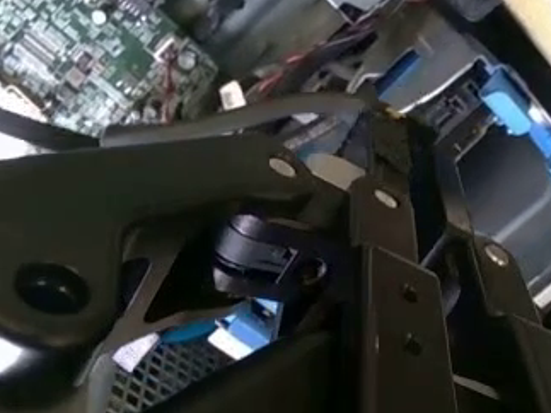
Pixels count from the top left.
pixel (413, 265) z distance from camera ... 96 millimeters
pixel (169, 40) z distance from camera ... 302 millimeters
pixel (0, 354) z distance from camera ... 67 millimeters
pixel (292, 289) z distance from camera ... 108 millimeters
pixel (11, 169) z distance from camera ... 84 millimeters
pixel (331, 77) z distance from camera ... 232 millimeters
